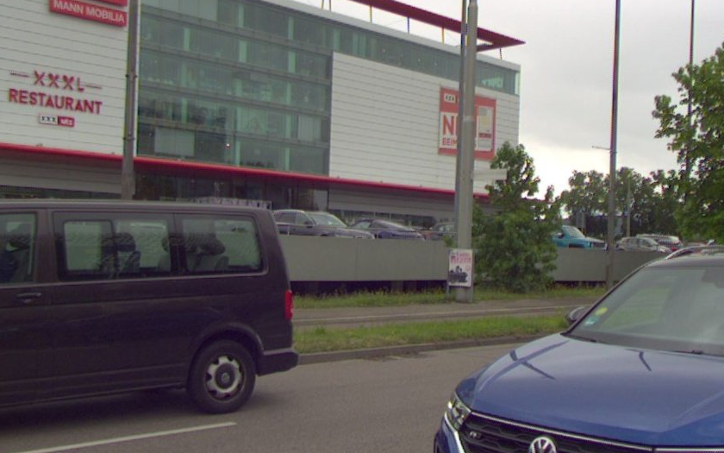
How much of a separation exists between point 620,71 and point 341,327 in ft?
52.0

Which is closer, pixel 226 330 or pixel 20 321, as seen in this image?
pixel 20 321

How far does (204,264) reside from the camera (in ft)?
27.7

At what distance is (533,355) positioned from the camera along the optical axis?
171 inches

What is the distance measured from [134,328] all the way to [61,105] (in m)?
71.7

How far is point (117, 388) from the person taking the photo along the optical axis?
733cm

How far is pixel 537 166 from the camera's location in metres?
24.9

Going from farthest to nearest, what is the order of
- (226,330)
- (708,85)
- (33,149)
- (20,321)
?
(33,149)
(708,85)
(226,330)
(20,321)

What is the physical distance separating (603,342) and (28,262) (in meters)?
4.83

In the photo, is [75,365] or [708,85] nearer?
[75,365]

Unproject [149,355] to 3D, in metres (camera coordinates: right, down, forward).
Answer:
(-1.87, 1.09, 7.44)

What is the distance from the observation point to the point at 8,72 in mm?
70676

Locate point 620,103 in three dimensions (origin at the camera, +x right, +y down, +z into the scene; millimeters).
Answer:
(7722, -3515, 26165)

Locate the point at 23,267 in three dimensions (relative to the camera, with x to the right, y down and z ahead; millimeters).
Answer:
(-2813, 333, 6991)

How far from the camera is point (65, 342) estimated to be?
22.9 feet

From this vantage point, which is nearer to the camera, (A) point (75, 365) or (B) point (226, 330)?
(A) point (75, 365)

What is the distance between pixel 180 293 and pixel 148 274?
1.08ft

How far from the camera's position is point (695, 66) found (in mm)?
34957

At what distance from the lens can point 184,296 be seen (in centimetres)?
775

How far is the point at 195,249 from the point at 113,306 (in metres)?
1.65

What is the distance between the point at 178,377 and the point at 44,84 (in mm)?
71168

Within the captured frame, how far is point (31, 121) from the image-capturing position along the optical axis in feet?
237

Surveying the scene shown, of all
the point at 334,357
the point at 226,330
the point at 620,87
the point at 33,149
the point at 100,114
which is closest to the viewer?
the point at 226,330
